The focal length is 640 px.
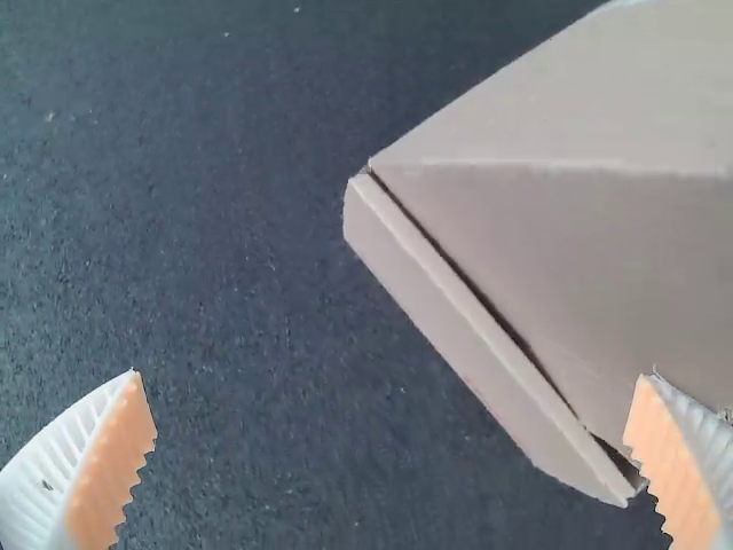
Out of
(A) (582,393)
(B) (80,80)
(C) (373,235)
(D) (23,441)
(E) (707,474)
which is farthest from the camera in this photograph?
(B) (80,80)

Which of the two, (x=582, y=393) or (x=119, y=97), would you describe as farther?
(x=119, y=97)

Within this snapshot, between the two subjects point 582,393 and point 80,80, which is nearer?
point 582,393

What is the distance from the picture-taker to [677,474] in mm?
98

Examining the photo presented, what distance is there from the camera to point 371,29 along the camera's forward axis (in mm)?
273

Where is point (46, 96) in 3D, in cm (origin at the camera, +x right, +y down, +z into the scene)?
(-17.1, -9.3, 25.1)

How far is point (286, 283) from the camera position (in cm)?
25.2

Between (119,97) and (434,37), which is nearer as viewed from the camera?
(119,97)

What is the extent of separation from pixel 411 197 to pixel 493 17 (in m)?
0.17

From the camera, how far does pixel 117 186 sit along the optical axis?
0.25 m

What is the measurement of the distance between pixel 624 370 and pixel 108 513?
0.11 metres

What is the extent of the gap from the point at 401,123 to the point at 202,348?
12.7 centimetres

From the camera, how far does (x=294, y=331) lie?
9.81 inches

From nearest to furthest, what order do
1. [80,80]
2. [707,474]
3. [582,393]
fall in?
1. [707,474]
2. [582,393]
3. [80,80]

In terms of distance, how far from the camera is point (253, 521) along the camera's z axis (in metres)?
0.24

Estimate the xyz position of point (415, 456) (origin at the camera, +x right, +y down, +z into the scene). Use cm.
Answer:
(0.8, 6.8, 24.8)

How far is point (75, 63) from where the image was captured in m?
0.26

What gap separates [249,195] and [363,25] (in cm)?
9.7

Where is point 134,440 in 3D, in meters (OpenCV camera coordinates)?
(-0.052, 0.031, 0.113)

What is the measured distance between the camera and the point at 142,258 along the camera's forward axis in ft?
0.81

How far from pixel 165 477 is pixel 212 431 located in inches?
1.17

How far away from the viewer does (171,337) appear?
0.797ft

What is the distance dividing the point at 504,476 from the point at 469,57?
0.19 metres
